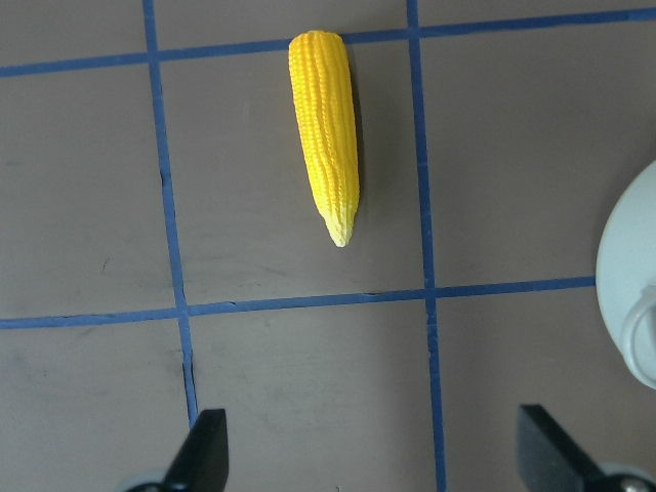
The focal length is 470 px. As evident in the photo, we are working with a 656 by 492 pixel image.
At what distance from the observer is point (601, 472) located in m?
0.110

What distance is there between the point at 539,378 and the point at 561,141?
0.225m

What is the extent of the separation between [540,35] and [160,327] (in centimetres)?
44.7

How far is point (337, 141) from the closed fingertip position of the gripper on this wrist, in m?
0.278

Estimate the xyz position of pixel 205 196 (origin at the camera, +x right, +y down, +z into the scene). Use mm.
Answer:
(-120, -46, 448)

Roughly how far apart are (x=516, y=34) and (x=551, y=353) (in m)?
0.298

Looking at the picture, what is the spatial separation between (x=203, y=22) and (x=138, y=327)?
0.294 metres

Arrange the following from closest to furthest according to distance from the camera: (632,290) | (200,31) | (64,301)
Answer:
(632,290) < (200,31) < (64,301)

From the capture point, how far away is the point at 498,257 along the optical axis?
0.446 m

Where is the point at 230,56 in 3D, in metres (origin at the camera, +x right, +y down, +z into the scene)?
(-0.094, -0.172, 0.434)

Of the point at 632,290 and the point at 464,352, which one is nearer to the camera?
the point at 632,290

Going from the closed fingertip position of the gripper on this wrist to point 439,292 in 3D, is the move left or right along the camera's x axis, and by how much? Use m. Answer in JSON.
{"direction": "right", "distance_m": 0.090}

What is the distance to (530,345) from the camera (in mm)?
454

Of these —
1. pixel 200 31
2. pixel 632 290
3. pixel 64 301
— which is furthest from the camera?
pixel 64 301

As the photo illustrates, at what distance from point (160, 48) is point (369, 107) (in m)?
0.199

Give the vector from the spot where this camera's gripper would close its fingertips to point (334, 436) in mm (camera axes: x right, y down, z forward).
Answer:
(-10, 131, 309)

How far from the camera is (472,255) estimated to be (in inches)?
17.58

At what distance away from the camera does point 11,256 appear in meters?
0.459

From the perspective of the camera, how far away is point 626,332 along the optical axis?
332 mm

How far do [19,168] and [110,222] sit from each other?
0.100 meters

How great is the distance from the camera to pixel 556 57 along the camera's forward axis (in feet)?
1.397

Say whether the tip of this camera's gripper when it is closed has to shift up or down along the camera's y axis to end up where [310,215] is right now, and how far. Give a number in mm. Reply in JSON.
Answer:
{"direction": "up", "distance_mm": 86}

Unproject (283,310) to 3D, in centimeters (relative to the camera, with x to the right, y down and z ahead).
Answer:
(-4.7, 6.3, 45.8)

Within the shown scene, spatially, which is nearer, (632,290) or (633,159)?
(632,290)

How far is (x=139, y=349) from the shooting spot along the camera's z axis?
0.466 metres

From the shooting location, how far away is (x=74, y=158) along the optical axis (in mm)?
447
